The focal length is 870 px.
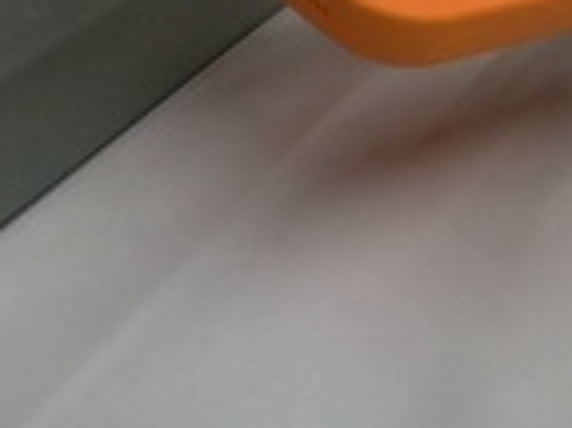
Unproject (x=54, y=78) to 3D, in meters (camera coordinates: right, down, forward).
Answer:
(-0.054, -0.032, 0.201)

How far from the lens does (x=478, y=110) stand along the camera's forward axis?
0.273 metres

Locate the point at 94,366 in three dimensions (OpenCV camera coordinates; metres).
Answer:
(-0.042, 0.033, 0.186)

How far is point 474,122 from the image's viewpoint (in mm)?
268

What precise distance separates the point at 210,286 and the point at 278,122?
68 millimetres

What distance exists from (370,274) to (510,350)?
38 mm

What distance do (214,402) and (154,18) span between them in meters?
0.104

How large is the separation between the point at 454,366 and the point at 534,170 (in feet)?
0.267

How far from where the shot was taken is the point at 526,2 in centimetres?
17.1

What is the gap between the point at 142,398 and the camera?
182mm

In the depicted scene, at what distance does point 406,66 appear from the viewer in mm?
161

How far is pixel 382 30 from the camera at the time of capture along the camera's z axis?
0.515ft

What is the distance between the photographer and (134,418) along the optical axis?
17.8 centimetres

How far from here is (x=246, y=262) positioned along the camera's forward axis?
0.700 feet

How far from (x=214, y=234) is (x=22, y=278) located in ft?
0.158

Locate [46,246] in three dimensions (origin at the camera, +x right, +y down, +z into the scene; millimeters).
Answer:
(-58, 8, 209)

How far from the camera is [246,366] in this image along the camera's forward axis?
0.191 m

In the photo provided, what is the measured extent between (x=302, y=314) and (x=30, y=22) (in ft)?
0.293
